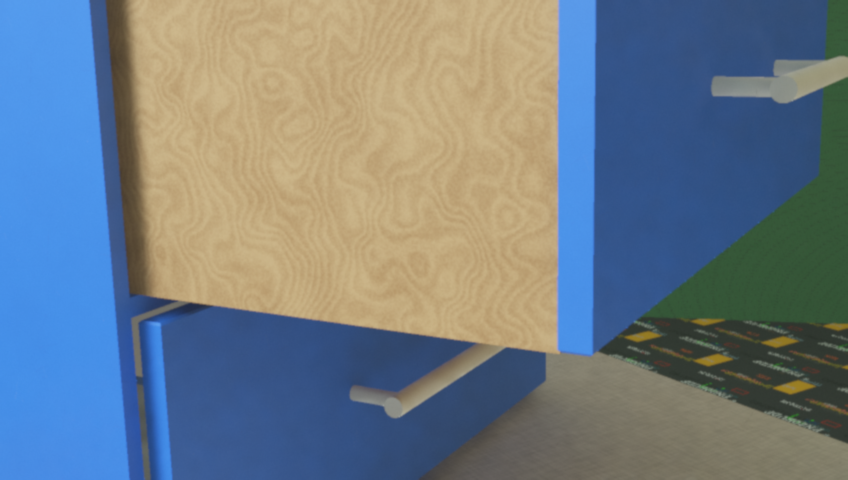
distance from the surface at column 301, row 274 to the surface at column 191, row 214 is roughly 2.1 inches
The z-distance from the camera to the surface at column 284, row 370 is 20.8 inches.
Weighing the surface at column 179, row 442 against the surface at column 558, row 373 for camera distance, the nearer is the surface at column 179, row 442.
